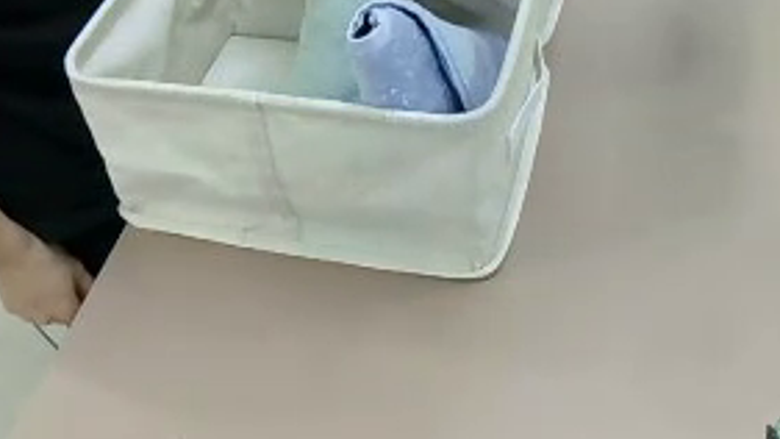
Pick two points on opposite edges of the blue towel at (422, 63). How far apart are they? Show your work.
Physical span ≈ 5.6 cm
Endpoints: (413, 111), (432, 15)
Span in the image = √((432 - 413)² + (111 - 15)²) = 98 px
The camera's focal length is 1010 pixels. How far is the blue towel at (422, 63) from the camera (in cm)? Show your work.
Distance from the camera = focal length · physical span / span in the image = 1010 · 5.6 / 98 = 57.7 cm
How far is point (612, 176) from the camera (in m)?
0.692
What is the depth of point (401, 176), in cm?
58.8
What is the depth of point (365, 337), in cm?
62.4
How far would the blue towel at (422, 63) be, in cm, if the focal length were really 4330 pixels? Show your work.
Distance from the camera = focal length · physical span / span in the image = 4330 · 5.6 / 98 = 247.4 cm
